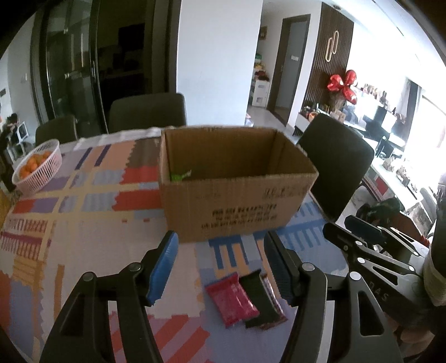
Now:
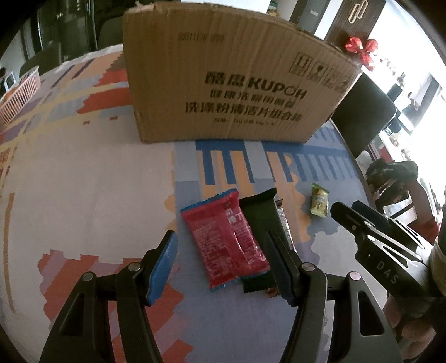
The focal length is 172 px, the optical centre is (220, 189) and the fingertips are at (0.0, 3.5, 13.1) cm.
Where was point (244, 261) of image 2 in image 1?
[243, 311]
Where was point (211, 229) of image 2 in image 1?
[223, 296]
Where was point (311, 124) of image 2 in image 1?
[286, 216]
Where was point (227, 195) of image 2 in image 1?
[231, 276]
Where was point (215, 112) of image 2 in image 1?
[219, 226]
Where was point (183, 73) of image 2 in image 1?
[199, 213]
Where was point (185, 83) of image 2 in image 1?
[201, 217]
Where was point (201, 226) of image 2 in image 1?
[218, 294]
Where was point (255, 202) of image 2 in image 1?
[248, 278]
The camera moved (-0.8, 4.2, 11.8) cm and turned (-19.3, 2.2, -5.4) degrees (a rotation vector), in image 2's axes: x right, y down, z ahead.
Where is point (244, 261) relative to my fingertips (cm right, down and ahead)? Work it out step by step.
Match in image 1: (243, 311)
Lens distortion: too large to triangulate
Depth by eye ≈ 13.0 cm
Right of the camera ≈ 1.9 cm
Down from the camera ≈ 5.8 cm
From the fingertips = (right, down, depth) - fingertips = (1.9, 5.8, 13.0) - (0.0, 3.5, 13.1) = (1.9, 2.3, -0.1) cm
Between the fingers? no
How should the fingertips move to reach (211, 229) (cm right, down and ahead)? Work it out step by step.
Match in image 1: (223, 296)
Lens distortion: too large to triangulate
Depth by eye ≈ 14.3 cm
Right of the camera = (x - centre x) · depth / focal length = (211 - 220) · 14.3 / 172 = -0.7 cm
Down from the camera = (y - centre y) · depth / focal length = (229 - 189) · 14.3 / 172 = 3.3 cm
From the fingertips = (right, down, depth) - fingertips = (-0.7, 3.3, 14.3) - (0.0, 3.5, 13.1) = (-0.7, -0.2, 1.2) cm
Between the fingers? maybe
